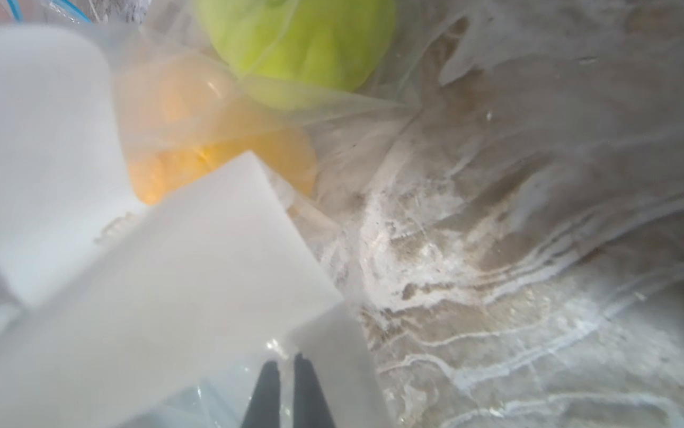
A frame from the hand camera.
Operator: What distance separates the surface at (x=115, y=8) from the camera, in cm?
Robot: 29.0 centimeters
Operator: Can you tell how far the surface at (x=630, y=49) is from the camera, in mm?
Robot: 103 millimeters
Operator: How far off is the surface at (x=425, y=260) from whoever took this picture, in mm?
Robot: 155 millimeters
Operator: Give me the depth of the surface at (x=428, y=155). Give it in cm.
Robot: 14.3 centimeters
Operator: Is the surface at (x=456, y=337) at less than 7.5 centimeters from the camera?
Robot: nope
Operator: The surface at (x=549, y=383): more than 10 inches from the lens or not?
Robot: nope
